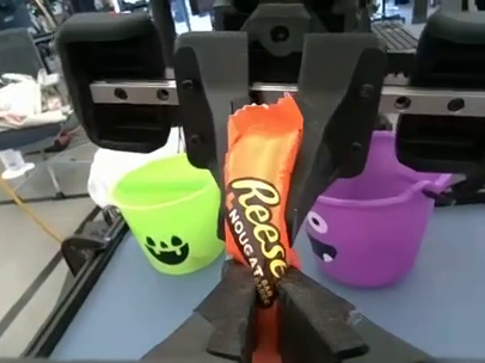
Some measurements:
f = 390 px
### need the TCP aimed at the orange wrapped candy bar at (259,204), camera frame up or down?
up

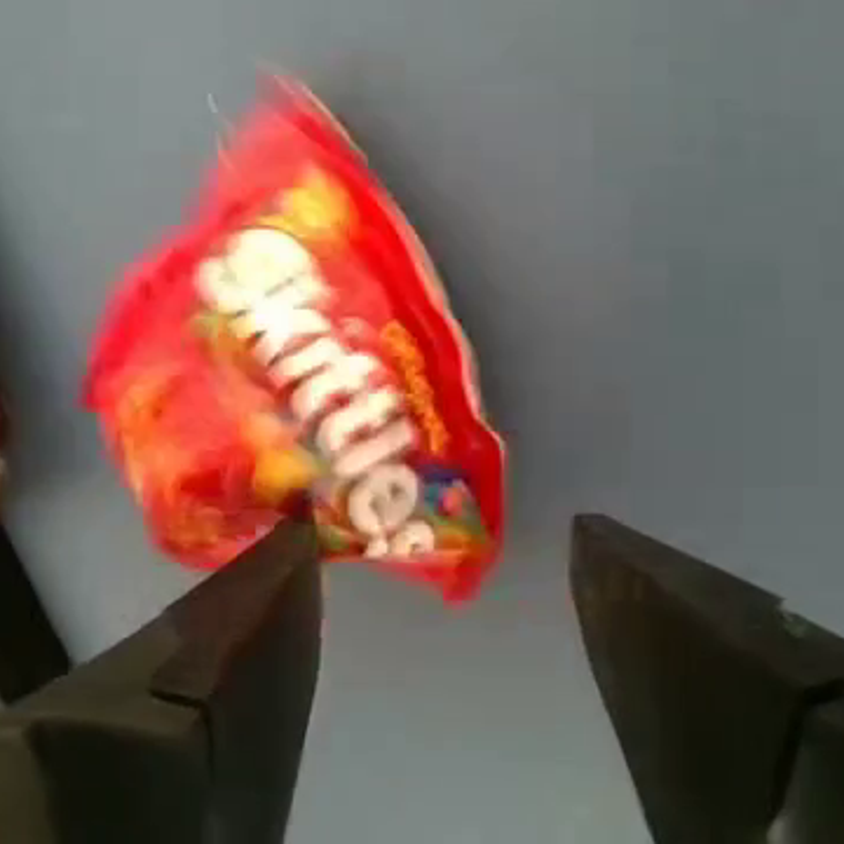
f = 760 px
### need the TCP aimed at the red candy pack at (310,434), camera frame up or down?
up

